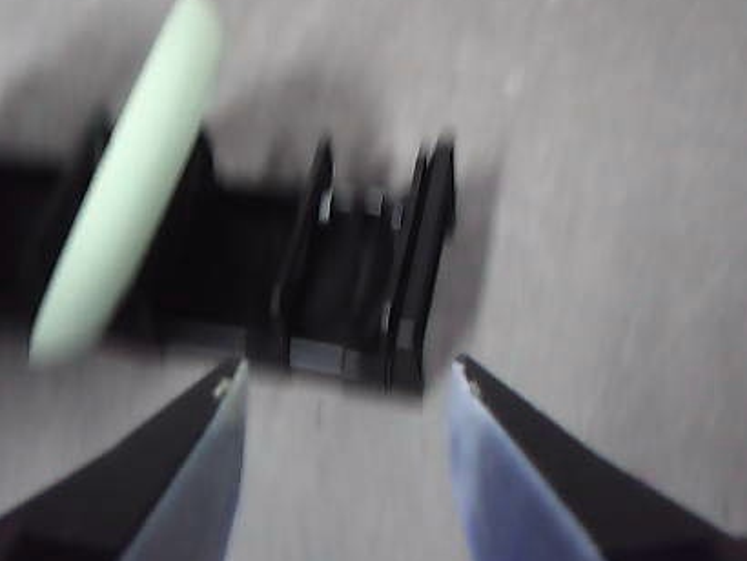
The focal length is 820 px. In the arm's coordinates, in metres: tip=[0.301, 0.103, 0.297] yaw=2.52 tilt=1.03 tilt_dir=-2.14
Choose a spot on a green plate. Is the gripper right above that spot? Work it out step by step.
Green plate: at (128, 210)
Spot straight below the gripper: below the image
Offset right in the image ~ -0.097 m
Offset up in the image ~ 0.136 m
Image right, in the arm's axes = (cos(yaw), sin(yaw)) = (cos(2.52), sin(2.52)) = (-0.813, 0.582)
Image up, in the arm's axes = (-sin(yaw), cos(yaw)) = (-0.582, -0.813)
Move = offset right * image right + offset up * image up = -0.097 * (-0.813, 0.582) + 0.136 * (-0.582, -0.813) = (0.000, -0.167) m
Goal = tip + move = (0.301, 0.103) + (0.000, -0.167) = (0.301, -0.064) m
Length of the move = sqrt(0.000**2 + (-0.167)**2) = 0.167 m
Lined up (within 0.02 m)? 0.167 >= 0.02, so no
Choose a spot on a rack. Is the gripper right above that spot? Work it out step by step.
Rack: at (336, 285)
Spot straight below the gripper: below the image
Offset right in the image ~ -0.029 m
Offset up in the image ~ 0.188 m
Image right, in the arm's axes = (cos(yaw), sin(yaw)) = (cos(2.52), sin(2.52)) = (-0.813, 0.582)
Image up, in the arm's axes = (-sin(yaw), cos(yaw)) = (-0.582, -0.813)
Move = offset right * image right + offset up * image up = -0.029 * (-0.813, 0.582) + 0.188 * (-0.582, -0.813) = (-0.086, -0.170) m
Goal = tip + move = (0.301, 0.103) + (-0.086, -0.170) = (0.215, -0.067) m
Length of the move = sqrt((-0.086)**2 + (-0.170)**2) = 0.191 m
Lined up (within 0.02 m)? 0.191 >= 0.02, so no
